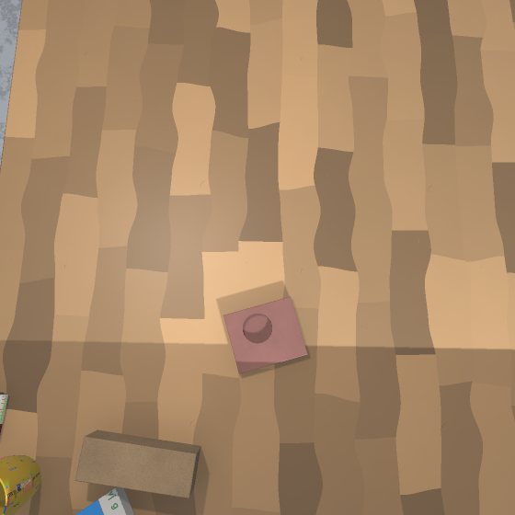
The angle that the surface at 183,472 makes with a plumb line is 90°.
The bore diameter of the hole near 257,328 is 3.3 cm.
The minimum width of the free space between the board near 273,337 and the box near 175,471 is 8.6 cm.
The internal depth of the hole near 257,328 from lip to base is 0.7 cm.
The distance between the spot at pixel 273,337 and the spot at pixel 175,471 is 16.7 cm.
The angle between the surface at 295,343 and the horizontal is 0°.
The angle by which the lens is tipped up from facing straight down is 11°.
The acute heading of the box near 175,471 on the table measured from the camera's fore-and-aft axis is 84°.
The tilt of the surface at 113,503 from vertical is 71°.
